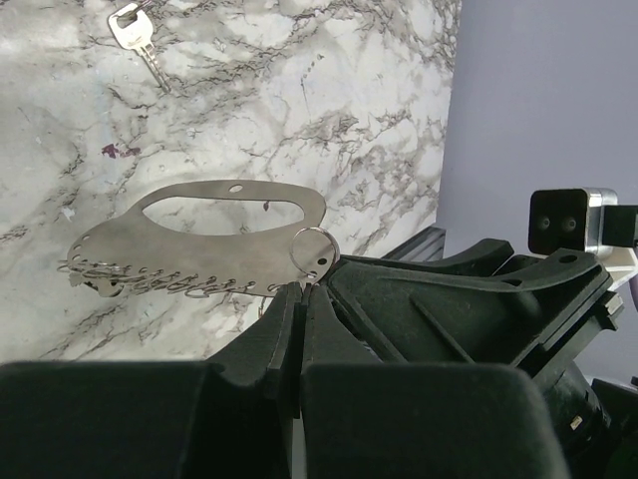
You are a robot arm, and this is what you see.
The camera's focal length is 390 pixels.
estimated depth of the point at 400,65	51.1 cm
depth to the point at 110,258	21.4 cm
greater camera distance (the point at 541,231, the point at 421,275)	the point at 541,231
